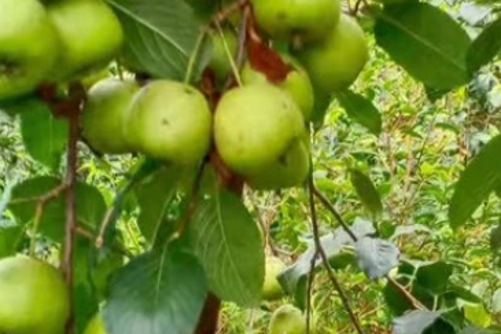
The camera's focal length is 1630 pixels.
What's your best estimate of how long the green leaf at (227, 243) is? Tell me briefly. My estimate is 3.0 inches.
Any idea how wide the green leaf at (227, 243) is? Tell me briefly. 1.5 inches or so.
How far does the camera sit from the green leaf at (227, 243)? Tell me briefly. I'd say 34.4 inches.
